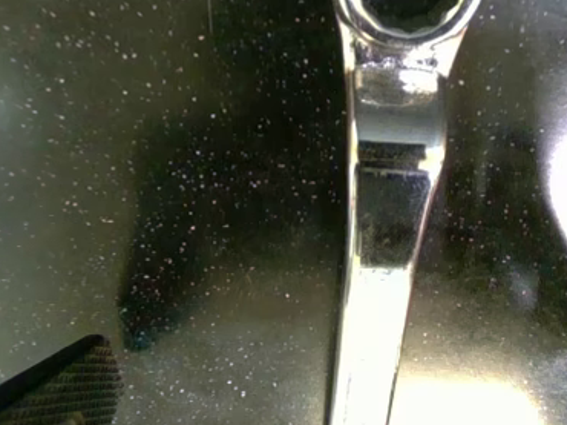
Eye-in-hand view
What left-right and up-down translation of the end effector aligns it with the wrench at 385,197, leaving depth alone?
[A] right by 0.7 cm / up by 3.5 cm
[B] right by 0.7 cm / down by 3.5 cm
A
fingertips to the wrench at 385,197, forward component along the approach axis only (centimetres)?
0.5 cm
